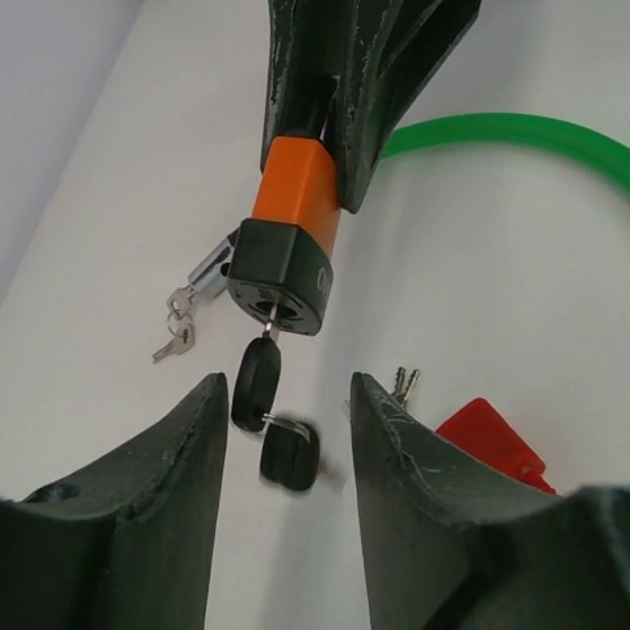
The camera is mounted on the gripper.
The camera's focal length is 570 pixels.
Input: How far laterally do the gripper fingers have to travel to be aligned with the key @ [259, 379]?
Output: Left 0.7 cm.
